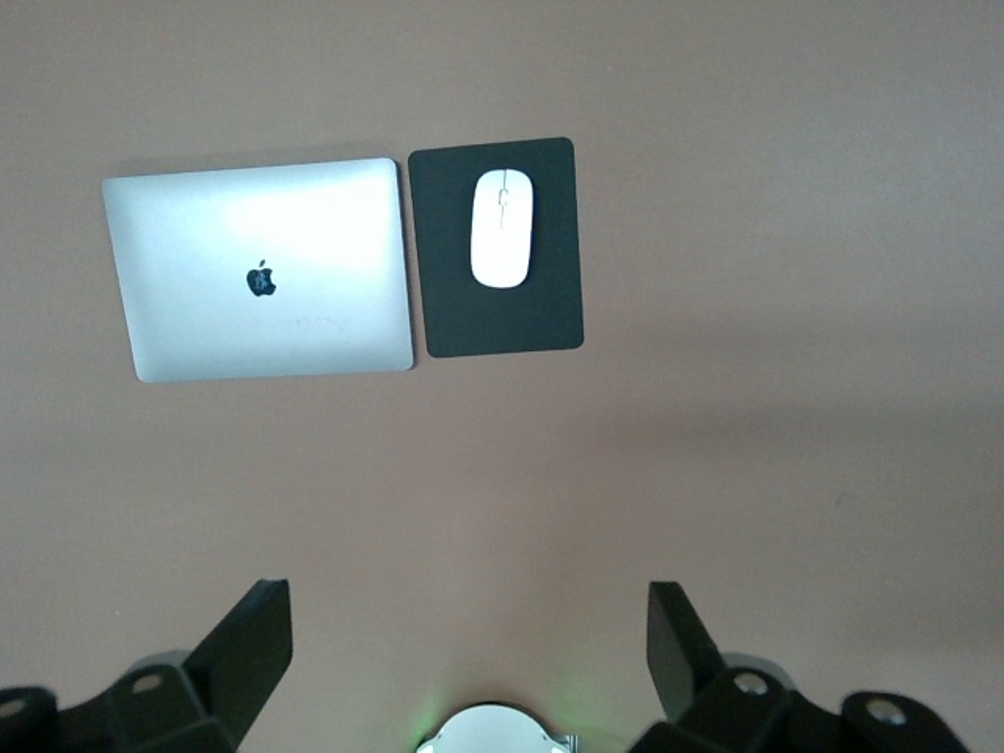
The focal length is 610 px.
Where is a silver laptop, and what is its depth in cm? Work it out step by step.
Position in the image: (259, 270)
Edge pixels: (121, 283), (403, 263)
Span in pixels = √((403 − 121)² + (283 − 263)²) = 283 px
True span ≈ 30.2 cm
Depth = focal length × true span / span in pixels = 610 × 30.2 / 283 = 65.1 cm
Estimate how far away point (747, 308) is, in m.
0.616
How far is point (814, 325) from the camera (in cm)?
61.7
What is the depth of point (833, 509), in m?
0.657
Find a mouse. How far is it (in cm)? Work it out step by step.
Position in the image: (504, 195)
Edge pixels: (498, 288), (504, 169)
Span in pixels = √((504 − 498)² + (288 − 169)²) = 119 px
True span ≈ 11.5 cm
Depth = focal length × true span / span in pixels = 610 × 11.5 / 119 = 58.9 cm
